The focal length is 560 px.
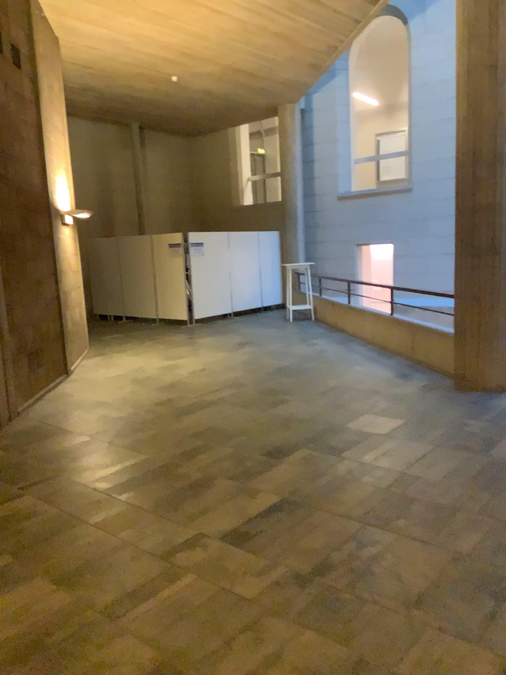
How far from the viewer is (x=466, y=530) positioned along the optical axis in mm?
2893

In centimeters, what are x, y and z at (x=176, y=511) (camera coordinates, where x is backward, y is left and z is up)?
(-326, 44, -107)

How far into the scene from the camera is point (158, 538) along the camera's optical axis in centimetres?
297

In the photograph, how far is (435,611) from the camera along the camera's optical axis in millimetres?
2287

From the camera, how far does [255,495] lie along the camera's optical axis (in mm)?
3438

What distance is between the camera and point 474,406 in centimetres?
493

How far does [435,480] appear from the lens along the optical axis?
11.5 feet

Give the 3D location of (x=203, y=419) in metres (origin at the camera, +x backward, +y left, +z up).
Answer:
(-4.94, 0.44, -0.79)

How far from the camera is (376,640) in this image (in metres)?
2.14

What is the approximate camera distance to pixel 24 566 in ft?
9.03

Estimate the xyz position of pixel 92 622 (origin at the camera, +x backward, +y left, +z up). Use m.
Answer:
(-2.31, 0.66, -1.22)

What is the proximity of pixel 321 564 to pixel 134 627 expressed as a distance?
0.90m

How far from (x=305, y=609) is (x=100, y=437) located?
2.71 meters

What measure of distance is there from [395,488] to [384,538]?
62 cm

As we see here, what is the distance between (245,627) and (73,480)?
1949mm

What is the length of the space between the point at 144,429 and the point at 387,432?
2019mm

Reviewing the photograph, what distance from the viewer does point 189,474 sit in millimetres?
3799
